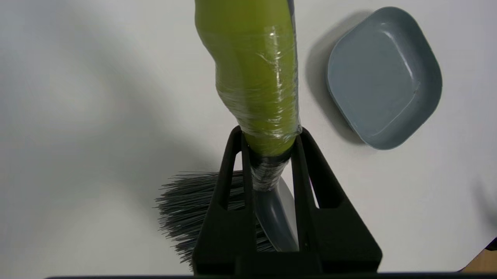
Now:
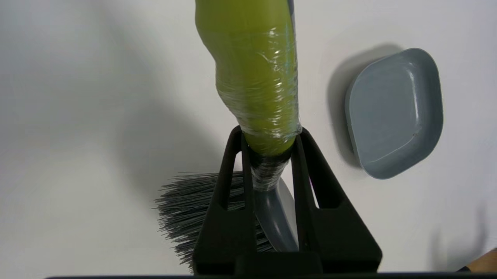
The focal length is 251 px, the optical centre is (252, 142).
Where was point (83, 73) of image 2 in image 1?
[73, 138]
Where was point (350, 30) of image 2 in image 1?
[311, 13]
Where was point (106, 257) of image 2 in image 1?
out of view
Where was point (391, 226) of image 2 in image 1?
[420, 191]
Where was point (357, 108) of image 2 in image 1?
[342, 86]
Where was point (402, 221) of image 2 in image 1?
[430, 183]
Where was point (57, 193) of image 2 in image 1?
[83, 250]
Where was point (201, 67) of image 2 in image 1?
[175, 98]
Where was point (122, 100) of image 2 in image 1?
[114, 151]
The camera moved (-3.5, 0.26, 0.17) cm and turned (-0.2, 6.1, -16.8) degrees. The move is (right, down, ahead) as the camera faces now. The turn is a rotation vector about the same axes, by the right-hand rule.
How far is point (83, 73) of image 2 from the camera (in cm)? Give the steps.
Same point in image 1: (73, 138)
Lens distortion: small
Corrected for the turn = (73, 138) rotated by (0.2, -6.1, 16.8) degrees = (40, 77)
Disparity in x = 40 - 83 = -43 px
Pixels from centre = 40 - 252 = -212 px
Depth = (focal length * move right - pixels from centre * move ahead) / disparity = (251 * (-3.5) - (-212) * 0.17) / (-43) = (-878.5 - (-36.04)) / (-43) = -842.46 / (-43) = 19.6 cm
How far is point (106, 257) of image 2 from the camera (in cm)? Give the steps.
Same point in image 1: out of view, so can't triangulate
Depth ≈ 21.4 cm
